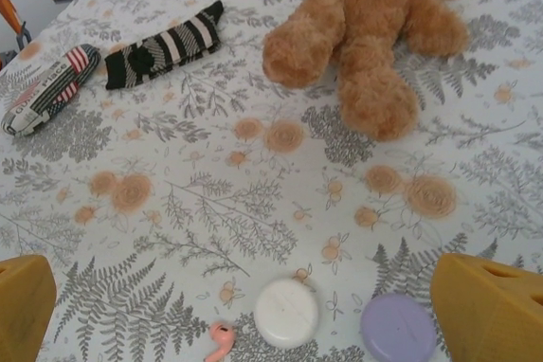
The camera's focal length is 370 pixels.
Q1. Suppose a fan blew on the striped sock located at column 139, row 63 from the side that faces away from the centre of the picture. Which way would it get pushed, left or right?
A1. right

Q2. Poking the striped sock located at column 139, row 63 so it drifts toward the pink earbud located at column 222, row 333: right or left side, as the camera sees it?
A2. left

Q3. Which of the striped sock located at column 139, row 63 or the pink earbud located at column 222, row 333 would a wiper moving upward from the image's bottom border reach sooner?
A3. the pink earbud

